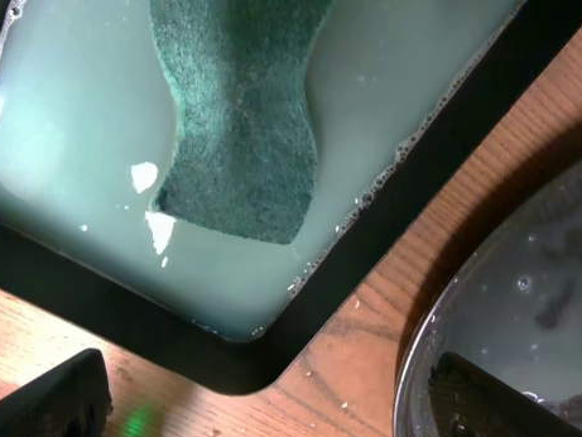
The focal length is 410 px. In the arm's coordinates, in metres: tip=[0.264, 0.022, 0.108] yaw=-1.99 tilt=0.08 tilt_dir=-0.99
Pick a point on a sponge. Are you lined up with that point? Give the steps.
Sponge: pixel (243, 115)
Where the gripper would land: (258, 223)
Offset right in the picture ~ -0.006 m
Offset up in the picture ~ 0.046 m
Picture right, in the arm's axes = (cos(yaw), sin(yaw)) = (cos(-1.99), sin(-1.99)) = (-0.407, -0.913)
Picture up, in the arm's axes = (-sin(yaw), cos(yaw)) = (0.913, -0.407)
Move = offset right * picture right + offset up * picture up = -0.006 * (-0.407, -0.913) + 0.046 * (0.913, -0.407) = (0.044, -0.013) m
Goal = tip + move = (0.264, 0.022) + (0.044, -0.013) = (0.308, 0.009) m
Length of the move = sqrt(0.044**2 + (-0.013)**2) = 0.046 m
Lined up (within 0.02 m)? 0.046 >= 0.02, so no
